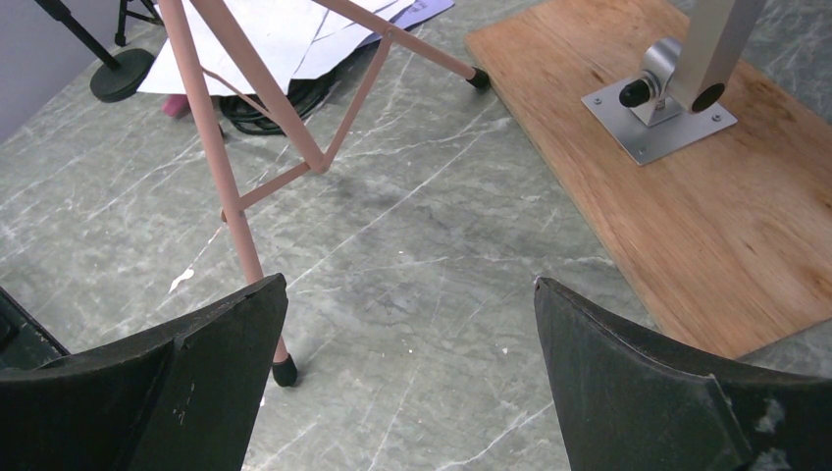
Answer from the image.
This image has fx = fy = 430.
How far from the tips of my gripper is the pink leg at (178,28)? [metres] Round it.
Close to 0.23 m.
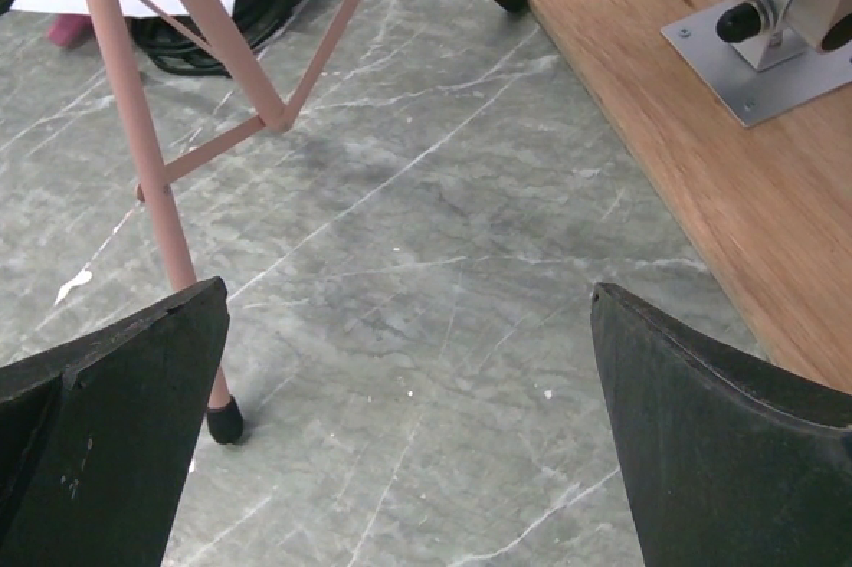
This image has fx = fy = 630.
How far from the tips of my gripper is the wooden board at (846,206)? [metres] Round it.
Close to 0.32 m.
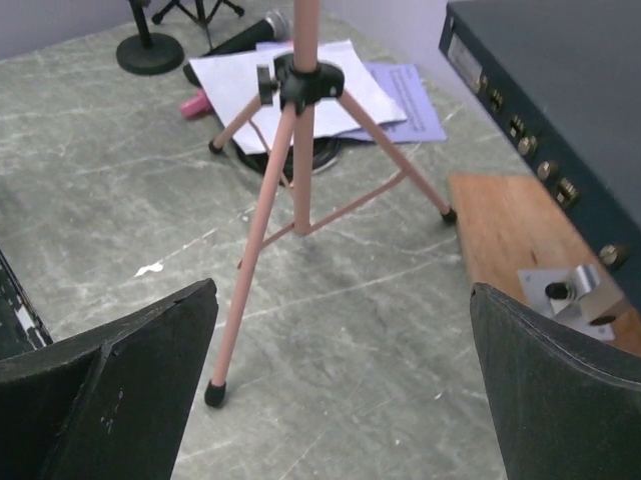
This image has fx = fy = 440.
How far from the tips of my gripper is the pink stand at (312,74)? [metres] Round it.
Close to 0.25 m.
